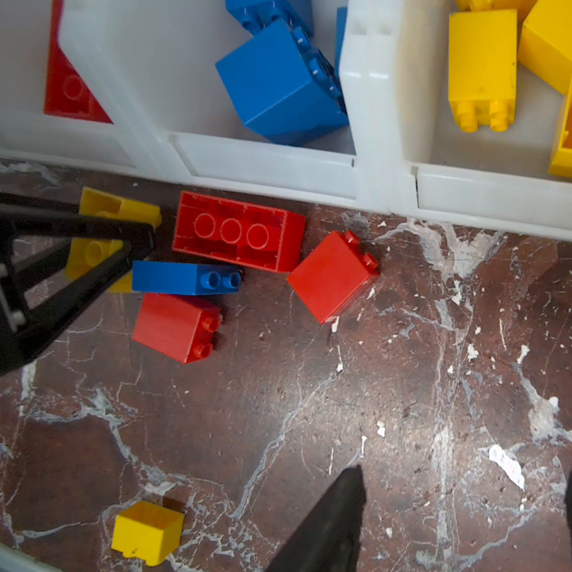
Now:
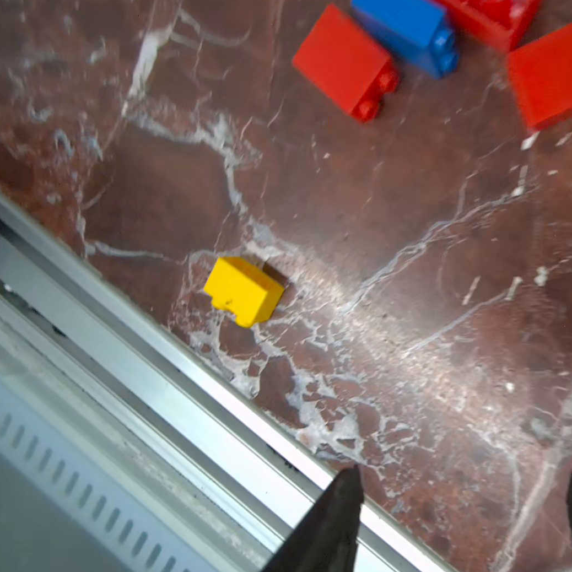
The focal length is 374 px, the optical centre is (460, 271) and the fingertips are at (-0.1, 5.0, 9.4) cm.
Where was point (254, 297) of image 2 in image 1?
[154, 537]
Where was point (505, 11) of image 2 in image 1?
[270, 251]
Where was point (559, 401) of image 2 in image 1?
[432, 529]
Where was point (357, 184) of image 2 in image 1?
[217, 406]
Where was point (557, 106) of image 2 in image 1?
[340, 297]
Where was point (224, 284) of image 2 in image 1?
[127, 535]
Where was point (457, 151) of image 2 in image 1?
[284, 353]
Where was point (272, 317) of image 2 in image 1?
[181, 543]
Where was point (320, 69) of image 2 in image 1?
[151, 339]
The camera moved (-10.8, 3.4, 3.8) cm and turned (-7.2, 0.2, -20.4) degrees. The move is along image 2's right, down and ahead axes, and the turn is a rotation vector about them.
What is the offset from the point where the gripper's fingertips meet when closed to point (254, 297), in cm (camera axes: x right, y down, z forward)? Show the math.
Match in image 1: (154, 537)
Lens distortion: small
Without the rotation = (154, 537) rotated by (7.2, -0.2, 20.4) degrees = (108, 361)
Disparity in x = 108 - 254 = -146 px
Pixels from centre = 108 - 460 = -352 px
Depth = (focal length · move right - pixels from centre · move ahead) / disparity = (374 · (-10.8) - (-352) · 3.8) / (-146) = (-4039.2 - (-1337.6)) / (-146) = -2701.6 / (-146) = 18.5 cm
Right of the camera = (x - centre x) · depth / focal length = (254 - 460) · 18.5 / 374 = -10.2 cm
Down from the camera = (y - centre y) · depth / focal length = (297 - 271) · 18.5 / 374 = 1.3 cm
From the fingertips = (right, down, depth) - fingertips = (-10.2, 1.3, 18.5) - (-0.1, 5.0, 9.4) = (-10.1, -3.7, 9.1) cm
Between the fingers? no
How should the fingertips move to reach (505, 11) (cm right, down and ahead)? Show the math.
Match in image 1: (270, 251)
Lens distortion: small
Without the rotation = (270, 251) rotated by (7.2, -0.2, 20.4) degrees = (291, 137)
Disparity in x = 291 - 505 = -214 px
Pixels from centre = 291 - 460 = -169 px
Depth = (focal length · move right - pixels from centre · move ahead) / disparity = (374 · (-10.8) - (-169) · 3.8) / (-214) = (-4039.2 - (-642.2)) / (-214) = -3397 / (-214) = 15.9 cm
Right of the camera ≈ 1.9 cm
Down from the camera ≈ -10.4 cm
From the fingertips = (right, down, depth) - fingertips = (1.9, -10.4, 15.9) - (-0.1, 5.0, 9.4) = (2.0, -15.4, 6.5) cm
Between the fingers? no
